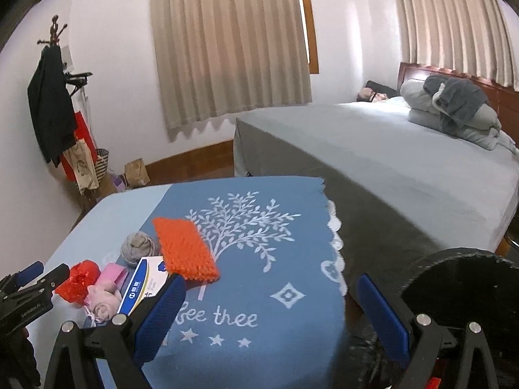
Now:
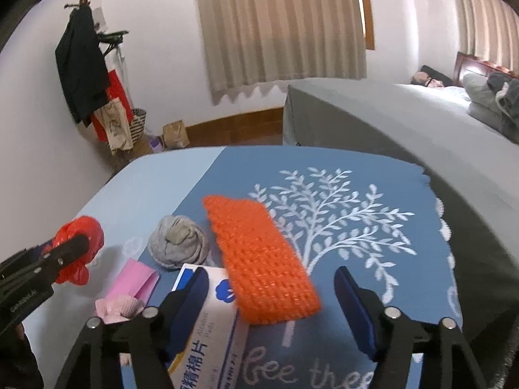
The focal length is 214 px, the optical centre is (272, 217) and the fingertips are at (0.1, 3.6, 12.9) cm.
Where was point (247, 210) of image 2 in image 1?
[180, 226]
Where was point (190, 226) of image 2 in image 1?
[145, 237]
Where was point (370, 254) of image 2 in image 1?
[259, 244]
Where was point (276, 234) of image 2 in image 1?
[198, 238]
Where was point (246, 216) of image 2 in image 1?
[179, 229]
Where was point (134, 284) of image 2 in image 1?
[112, 275]
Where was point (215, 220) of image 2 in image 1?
[160, 232]
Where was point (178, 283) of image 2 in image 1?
[138, 267]
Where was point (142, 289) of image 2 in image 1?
[118, 278]
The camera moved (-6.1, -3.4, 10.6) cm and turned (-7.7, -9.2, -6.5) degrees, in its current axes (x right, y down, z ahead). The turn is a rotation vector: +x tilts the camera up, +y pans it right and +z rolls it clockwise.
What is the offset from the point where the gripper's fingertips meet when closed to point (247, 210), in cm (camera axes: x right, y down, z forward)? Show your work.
In image 1: (180, 226)
Lens distortion: too large to triangulate
Depth: about 18.7 cm
Right of the camera = (x - centre x) * depth / focal length = (247 - 272) * 18.7 / 214 = -2.2 cm
Down from the camera = (y - centre y) * depth / focal length = (210 - 217) * 18.7 / 214 = -0.6 cm
Offset = (right, down, depth) - fingertips = (-2.2, -0.6, 18.7) - (0.1, 3.6, 12.9) = (-2.3, -4.2, 5.8) cm
Would the fingertips close on that exact spot? no
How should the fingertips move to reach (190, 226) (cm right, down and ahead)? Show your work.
In image 1: (145, 237)
Lens distortion: noticeable, but triangulation still works here
With the camera's turn undone = (145, 237) rotated by (7.7, 9.2, 6.5) degrees = (188, 196)
Shift in y = 196 - 226 = -30 px
Pixels from centre = 196 - 217 = -21 px
Depth = (focal length * move down - pixels from centre * move ahead) / shift = (214 * (-3.4) - (-21) * 10.6) / (-30) = (-727.6 - (-222.6)) / (-30) = -505 / (-30) = 16.8 cm
Right of the camera: about -6.9 cm
Down from the camera: about 0.8 cm
Offset = (right, down, depth) - fingertips = (-6.9, 0.8, 16.8) - (0.1, 3.6, 12.9) = (-7.0, -2.8, 3.9) cm
Would the fingertips close on that exact spot? no
